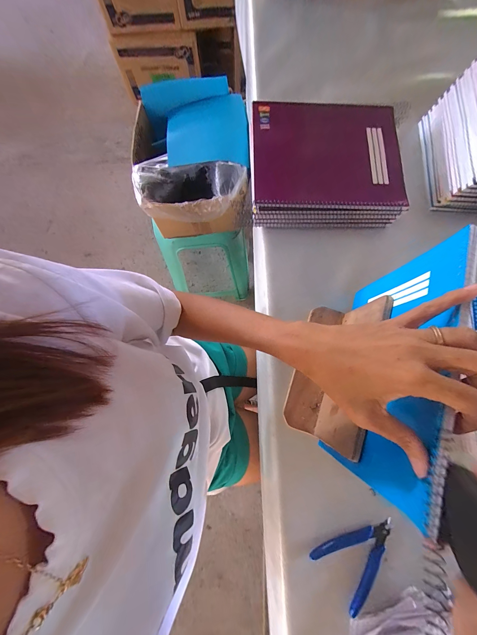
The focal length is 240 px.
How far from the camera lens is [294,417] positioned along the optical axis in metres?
0.365

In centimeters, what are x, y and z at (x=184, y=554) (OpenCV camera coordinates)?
(-5.2, 23.0, 23.5)

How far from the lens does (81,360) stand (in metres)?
0.179

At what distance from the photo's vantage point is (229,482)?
51.0 cm

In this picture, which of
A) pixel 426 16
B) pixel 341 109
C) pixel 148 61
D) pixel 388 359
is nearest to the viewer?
pixel 388 359

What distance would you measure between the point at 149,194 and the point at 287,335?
47.3 centimetres

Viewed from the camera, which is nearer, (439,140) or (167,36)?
(439,140)

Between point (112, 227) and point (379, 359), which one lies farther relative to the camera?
point (112, 227)

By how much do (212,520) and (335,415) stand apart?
1.025 metres

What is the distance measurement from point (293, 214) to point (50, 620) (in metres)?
0.467

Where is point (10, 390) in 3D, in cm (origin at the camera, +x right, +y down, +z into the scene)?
(-13.2, 4.2, 13.9)

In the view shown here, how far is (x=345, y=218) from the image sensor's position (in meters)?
0.408

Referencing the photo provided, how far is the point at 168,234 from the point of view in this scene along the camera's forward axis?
66.8cm

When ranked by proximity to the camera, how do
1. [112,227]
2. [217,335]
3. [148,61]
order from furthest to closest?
[112,227] > [148,61] > [217,335]

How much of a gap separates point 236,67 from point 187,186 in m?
0.891

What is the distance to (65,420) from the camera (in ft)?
0.516

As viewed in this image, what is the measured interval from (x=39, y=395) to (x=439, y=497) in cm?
27.6

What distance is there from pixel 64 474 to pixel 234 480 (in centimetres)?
45.8

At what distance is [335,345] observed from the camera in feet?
0.694

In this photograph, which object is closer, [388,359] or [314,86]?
[388,359]

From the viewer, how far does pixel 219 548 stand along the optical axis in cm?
98.8

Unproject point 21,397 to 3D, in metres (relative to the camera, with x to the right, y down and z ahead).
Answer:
(-0.128, 0.047, 0.142)

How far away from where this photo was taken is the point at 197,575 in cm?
93.7
